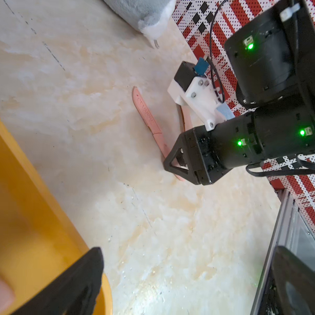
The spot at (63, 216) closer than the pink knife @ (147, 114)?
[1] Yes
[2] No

[1]

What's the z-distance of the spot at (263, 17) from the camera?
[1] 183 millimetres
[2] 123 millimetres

[2]

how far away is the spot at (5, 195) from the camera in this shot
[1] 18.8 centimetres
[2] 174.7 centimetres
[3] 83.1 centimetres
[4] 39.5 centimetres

[1]

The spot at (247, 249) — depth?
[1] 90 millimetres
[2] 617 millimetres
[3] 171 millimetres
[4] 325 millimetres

[4]

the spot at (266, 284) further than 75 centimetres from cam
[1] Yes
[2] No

[2]

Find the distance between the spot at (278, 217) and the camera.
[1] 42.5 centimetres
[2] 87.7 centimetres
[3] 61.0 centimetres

[1]

